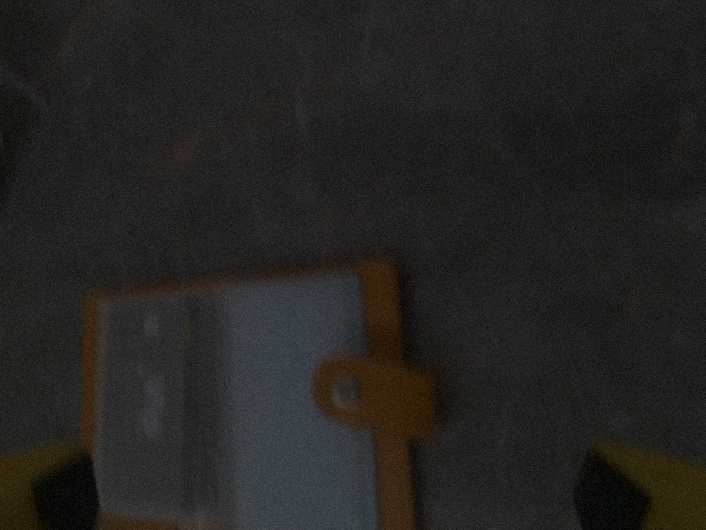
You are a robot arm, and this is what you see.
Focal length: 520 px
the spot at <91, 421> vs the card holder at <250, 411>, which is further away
the spot at <91, 421>
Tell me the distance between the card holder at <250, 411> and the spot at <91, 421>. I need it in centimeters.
8.8 centimetres
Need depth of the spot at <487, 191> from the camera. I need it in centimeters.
18.4 centimetres
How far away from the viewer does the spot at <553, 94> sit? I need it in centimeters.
18.0 centimetres
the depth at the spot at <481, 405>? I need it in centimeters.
17.6 centimetres
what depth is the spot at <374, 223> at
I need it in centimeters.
19.9 centimetres
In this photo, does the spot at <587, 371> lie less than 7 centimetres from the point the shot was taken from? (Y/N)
N
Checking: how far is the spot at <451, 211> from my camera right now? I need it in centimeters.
18.8 centimetres
